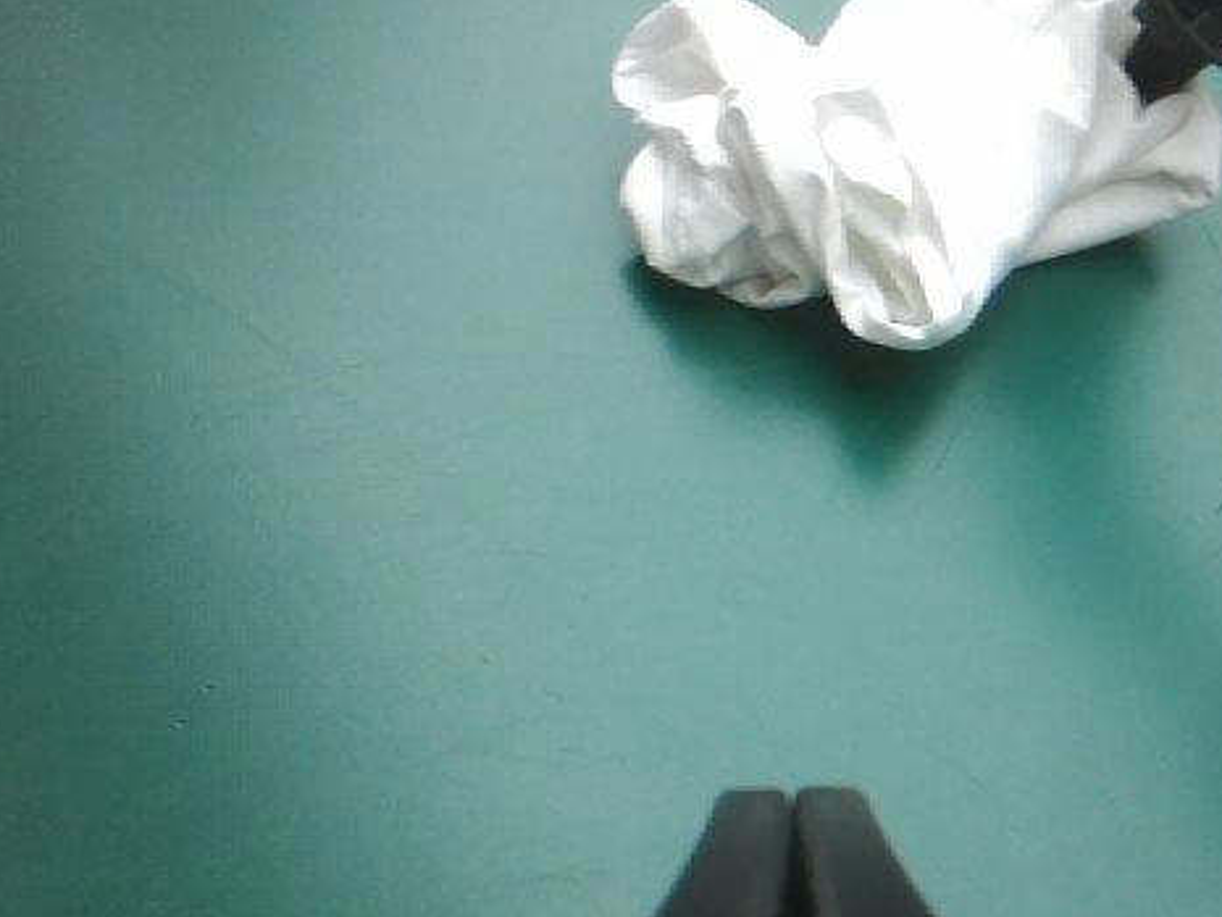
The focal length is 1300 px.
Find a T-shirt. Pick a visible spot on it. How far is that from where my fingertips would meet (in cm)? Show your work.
Where the fingertips would meet: pixel (805, 881), depth: about 12.0 cm
T-shirt: pixel (921, 158), depth: about 44.0 cm
Ahead = object depth - fingertip depth = 44.0 - 12.0 = 32.0 cm
Right of the fingertips: about 4.3 cm
Down from the fingertips: about -16.0 cm
Straight-line distance = sqrt(ahead^2 + right^2 + down^2) = sqrt(32.0^2 + 4.3^2 + (-16.0)^2) = 36.0 cm
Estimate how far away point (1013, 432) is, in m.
0.515
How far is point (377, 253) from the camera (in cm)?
52.1
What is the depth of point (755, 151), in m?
0.449
